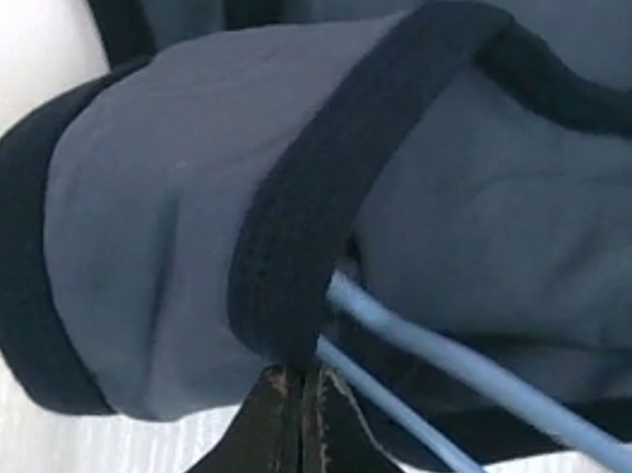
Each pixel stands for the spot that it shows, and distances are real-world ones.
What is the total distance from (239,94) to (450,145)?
8.2cm

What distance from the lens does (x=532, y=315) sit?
0.242 m

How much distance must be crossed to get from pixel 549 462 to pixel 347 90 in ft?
0.477

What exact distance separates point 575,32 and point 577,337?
0.079 m

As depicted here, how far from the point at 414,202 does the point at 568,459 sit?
91 mm

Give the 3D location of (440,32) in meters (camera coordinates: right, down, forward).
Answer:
(0.024, -0.039, 0.183)

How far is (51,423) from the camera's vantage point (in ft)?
0.791

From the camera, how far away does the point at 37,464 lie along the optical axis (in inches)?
9.45

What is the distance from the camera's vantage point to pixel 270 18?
0.753 feet

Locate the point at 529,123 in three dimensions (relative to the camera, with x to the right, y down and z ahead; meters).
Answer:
(0.055, -0.029, 0.243)

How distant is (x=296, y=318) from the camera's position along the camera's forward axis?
5.60 inches

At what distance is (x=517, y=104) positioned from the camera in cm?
24.1

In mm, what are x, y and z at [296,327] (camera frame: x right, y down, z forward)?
(-3, 14, 142)

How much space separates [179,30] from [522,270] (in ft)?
0.360

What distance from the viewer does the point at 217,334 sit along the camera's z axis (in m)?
0.155

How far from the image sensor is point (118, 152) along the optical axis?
165mm

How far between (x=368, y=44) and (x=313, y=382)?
0.233 ft

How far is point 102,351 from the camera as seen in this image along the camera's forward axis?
17.0 cm
